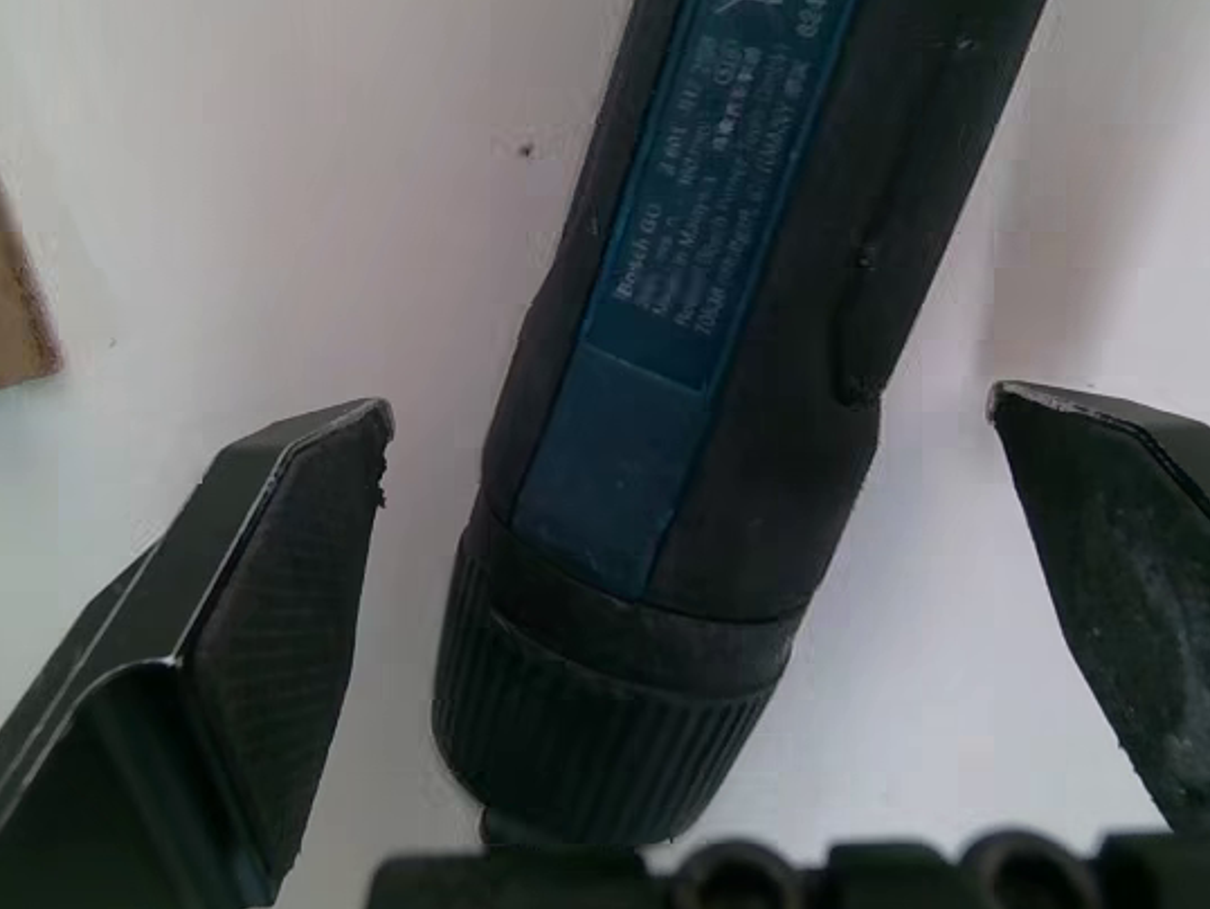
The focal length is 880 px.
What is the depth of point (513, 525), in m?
0.09
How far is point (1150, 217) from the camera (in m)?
0.10
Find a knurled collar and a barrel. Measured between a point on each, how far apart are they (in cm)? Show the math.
Knurled collar: at (610, 723), depth ≈ 8.7 cm
Barrel: at (770, 262), depth ≈ 7.4 cm
Offset in the image plane ≈ 4.6 cm
Depth offset = 8.7 − 7.4 = 1.3 cm
Straight-line distance = √(offset in the image plane² + depth offset²) = √(4.6² + 1.3²) = 4.8 cm
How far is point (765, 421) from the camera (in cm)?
7.9
